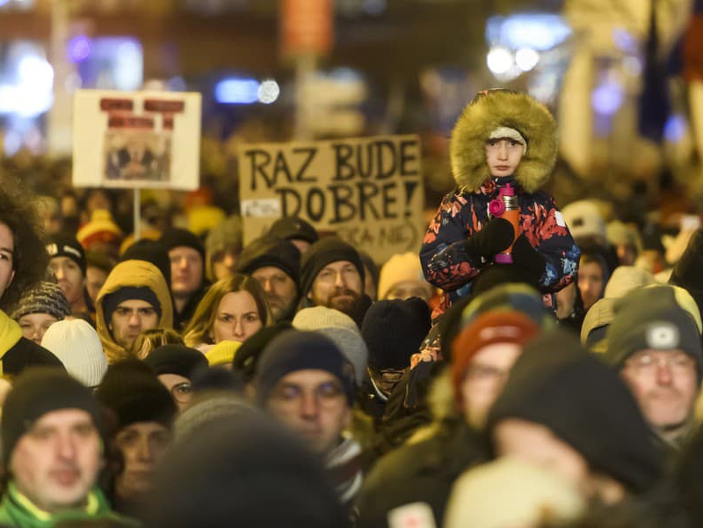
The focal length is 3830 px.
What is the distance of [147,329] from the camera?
19.2m

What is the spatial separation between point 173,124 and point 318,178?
1.09 m

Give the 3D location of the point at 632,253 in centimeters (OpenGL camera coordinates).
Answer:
(190, 7, -2598)

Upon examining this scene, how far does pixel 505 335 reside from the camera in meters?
11.5

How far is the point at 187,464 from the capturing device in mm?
9021

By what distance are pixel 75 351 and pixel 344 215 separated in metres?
10.1

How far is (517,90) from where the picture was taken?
17.4 metres

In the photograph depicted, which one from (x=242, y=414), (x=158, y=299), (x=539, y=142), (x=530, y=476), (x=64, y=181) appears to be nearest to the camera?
(x=530, y=476)

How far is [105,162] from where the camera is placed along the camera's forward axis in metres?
26.7

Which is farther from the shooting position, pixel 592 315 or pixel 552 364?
pixel 592 315

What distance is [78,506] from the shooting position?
11.6 meters

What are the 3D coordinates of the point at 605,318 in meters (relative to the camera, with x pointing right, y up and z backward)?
(1.12, -0.24, -16.81)

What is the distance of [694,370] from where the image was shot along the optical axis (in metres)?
12.5

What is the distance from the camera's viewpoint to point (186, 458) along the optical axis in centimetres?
913

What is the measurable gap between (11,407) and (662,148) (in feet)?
134

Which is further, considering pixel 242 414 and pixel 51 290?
pixel 51 290

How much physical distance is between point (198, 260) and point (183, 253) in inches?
10.0

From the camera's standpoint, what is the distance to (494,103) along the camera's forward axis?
16512mm

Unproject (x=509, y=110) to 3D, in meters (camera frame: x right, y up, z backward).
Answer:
(0.68, 0.66, -16.45)

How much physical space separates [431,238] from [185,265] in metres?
7.07

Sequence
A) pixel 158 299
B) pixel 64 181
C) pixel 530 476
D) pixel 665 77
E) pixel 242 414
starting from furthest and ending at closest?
pixel 665 77 → pixel 64 181 → pixel 158 299 → pixel 242 414 → pixel 530 476

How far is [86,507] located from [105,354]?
7.02 metres
